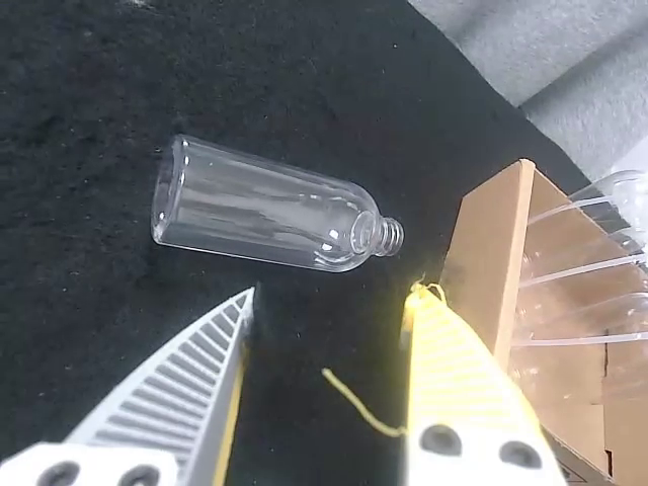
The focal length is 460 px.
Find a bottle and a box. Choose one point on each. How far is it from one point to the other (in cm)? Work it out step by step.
Bottle: pixel (224, 201), depth ≈ 16.9 cm
Box: pixel (597, 435), depth ≈ 28.0 cm
Offset across the image ≈ 24.6 cm
Depth offset = 28.0 − 16.9 = 11.1 cm
Distance = √(offset across the image² + depth offset²) = √(24.6² + 11.1²) = 27.0 cm
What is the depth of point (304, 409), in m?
0.19
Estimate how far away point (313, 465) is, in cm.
18.2
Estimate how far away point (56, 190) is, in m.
0.17
